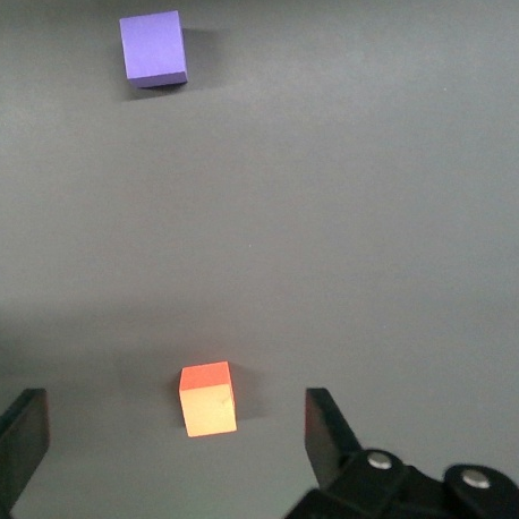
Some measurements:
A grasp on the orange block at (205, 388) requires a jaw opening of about 6 cm.
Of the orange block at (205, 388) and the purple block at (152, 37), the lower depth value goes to the purple block.
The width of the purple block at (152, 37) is 6 cm.
